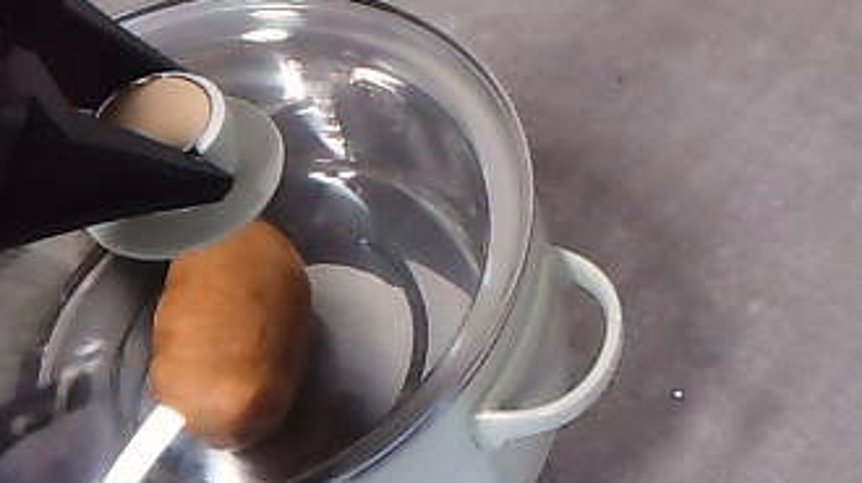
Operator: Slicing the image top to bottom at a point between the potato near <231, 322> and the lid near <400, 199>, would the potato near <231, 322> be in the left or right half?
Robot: Left
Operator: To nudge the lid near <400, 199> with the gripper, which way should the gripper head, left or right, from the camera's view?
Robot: Left
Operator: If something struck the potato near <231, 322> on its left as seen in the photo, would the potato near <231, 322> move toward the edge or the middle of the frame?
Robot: The middle
